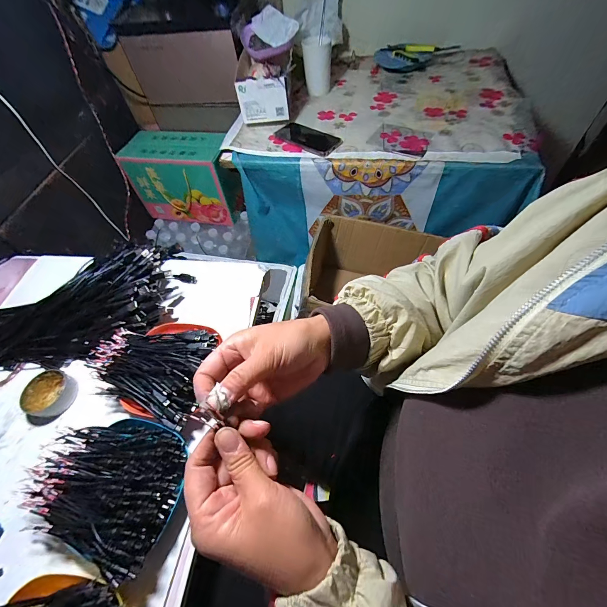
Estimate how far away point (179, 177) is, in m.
0.916
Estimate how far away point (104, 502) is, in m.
0.326
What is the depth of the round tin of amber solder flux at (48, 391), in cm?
44.7
